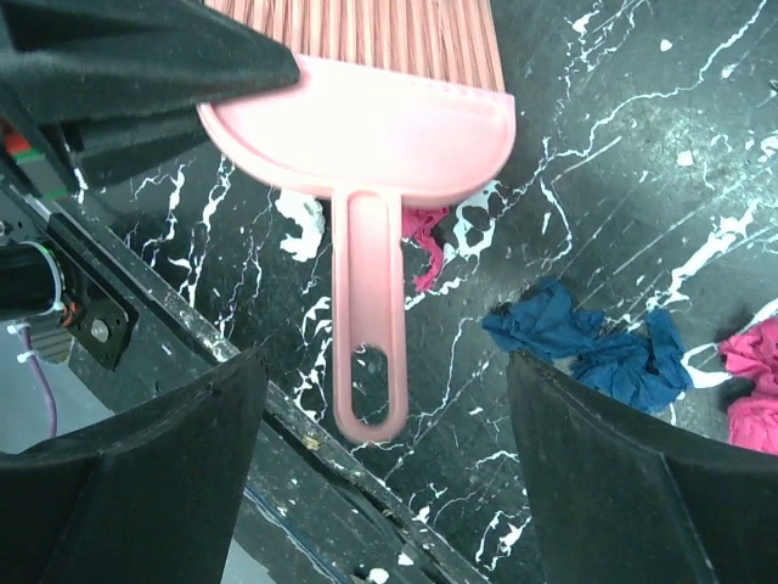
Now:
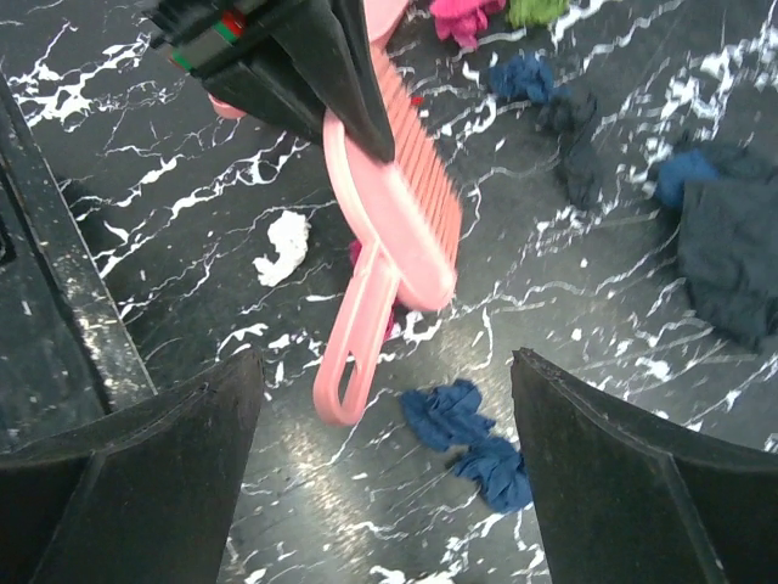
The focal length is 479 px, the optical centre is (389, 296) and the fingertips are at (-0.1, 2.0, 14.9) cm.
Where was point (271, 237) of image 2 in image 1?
[284, 213]
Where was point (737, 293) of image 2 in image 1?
out of view
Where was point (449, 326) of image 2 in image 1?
[505, 222]
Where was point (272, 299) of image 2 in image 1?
[321, 270]
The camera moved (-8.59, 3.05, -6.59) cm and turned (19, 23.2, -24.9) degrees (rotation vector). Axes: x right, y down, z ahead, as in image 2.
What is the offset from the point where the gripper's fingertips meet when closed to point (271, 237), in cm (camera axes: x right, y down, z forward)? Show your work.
Match in image 1: (284, 213)
Lens distortion: small
With the camera's turn undone = (284, 213) rotated by (-19, -23.2, 24.9) degrees = (76, 280)
Parallax in x = 76 - 271 = -195 px
Pixels from centre = 76 - 389 = -313 px
Depth = (focal length × move right - pixels from centre × move ahead) / parallax = (479 × (-8.59) - (-313) × (-6.59)) / (-195) = (-4114.61 - 2062.67) / (-195) = -6177.28 / (-195) = 31.7 cm
Right of the camera = (x - centre x) × depth / focal length = (271 - 389) × 31.7 / 479 = -7.8 cm
Down from the camera = (y - centre y) × depth / focal length = (237 - 296) × 31.7 / 479 = -3.9 cm
From the fingertips = (right, down, depth) - fingertips = (-7.8, -3.9, 31.7) - (-0.1, 2.0, 14.9) = (-7.7, -5.9, 16.8) cm
Between the fingers? no
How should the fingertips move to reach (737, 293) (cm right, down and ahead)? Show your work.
Match in image 1: out of view, so can't triangulate
Depth ≈ 28.6 cm
Right of the camera ≈ 21.1 cm
Down from the camera ≈ -0.2 cm
From the fingertips = (right, down, depth) - fingertips = (21.1, -0.2, 28.6) - (-0.1, 2.0, 14.9) = (21.2, -2.2, 13.7) cm
Between the fingers? no
